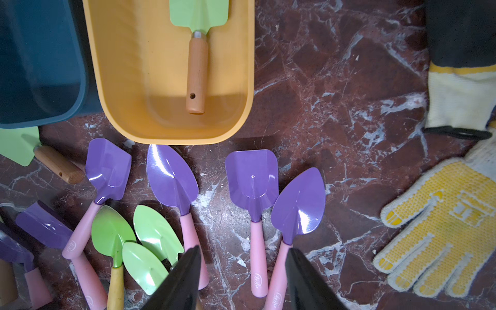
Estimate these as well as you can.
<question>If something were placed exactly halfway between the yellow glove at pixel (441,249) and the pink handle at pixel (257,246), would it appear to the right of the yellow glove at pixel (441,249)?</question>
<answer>no</answer>
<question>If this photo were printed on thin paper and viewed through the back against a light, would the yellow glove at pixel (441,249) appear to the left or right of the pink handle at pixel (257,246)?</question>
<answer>left</answer>
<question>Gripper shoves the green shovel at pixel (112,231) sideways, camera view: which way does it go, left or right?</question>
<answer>left</answer>
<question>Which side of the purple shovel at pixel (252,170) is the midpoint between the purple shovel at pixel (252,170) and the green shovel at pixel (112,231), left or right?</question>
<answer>left</answer>
